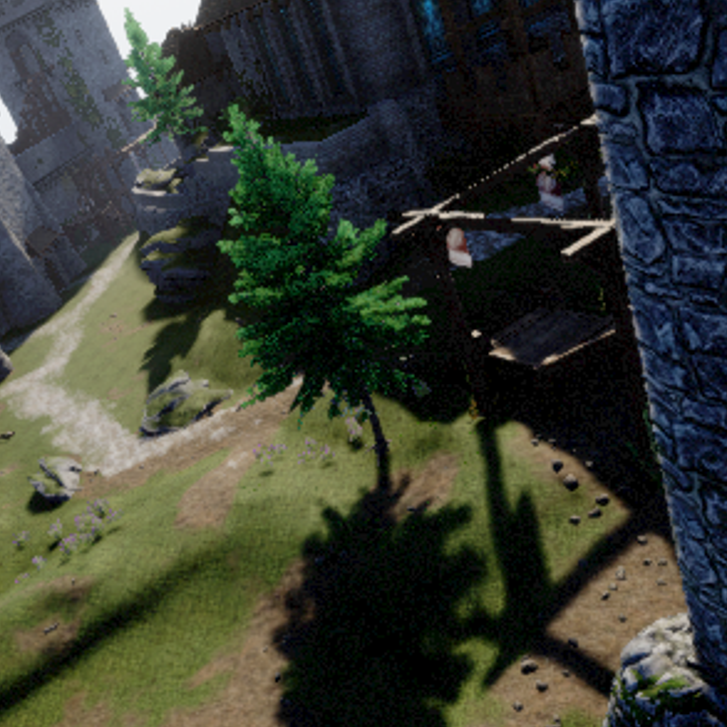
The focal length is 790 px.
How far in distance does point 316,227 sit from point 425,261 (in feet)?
44.2

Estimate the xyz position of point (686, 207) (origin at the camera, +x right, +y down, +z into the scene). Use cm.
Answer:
(235, -113, 635)

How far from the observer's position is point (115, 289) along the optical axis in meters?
59.7

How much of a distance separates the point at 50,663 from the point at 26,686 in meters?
0.90

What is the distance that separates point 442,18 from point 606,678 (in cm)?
3232

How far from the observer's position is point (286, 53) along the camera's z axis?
142 feet

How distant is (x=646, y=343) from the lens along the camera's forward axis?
7.54 m

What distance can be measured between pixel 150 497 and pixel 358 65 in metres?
22.8

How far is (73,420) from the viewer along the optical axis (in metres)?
39.3

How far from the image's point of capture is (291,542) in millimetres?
22918

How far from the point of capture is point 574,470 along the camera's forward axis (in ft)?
70.3

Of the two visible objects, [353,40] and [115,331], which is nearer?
[353,40]

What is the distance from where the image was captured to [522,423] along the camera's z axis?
2421 centimetres

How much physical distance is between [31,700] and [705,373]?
2090cm

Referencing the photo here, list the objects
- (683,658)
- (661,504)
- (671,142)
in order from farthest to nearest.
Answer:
(661,504), (683,658), (671,142)

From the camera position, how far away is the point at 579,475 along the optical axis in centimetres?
2119

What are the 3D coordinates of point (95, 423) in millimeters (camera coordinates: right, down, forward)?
(-13378, 2994, 37978)

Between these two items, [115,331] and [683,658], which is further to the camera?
[115,331]

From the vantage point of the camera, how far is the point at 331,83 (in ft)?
135

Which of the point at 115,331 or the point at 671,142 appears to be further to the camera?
the point at 115,331

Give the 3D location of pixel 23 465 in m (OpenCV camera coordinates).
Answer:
(-16.35, 4.89, 36.13)

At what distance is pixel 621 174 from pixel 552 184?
62.4ft

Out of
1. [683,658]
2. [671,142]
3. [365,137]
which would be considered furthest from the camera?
[365,137]
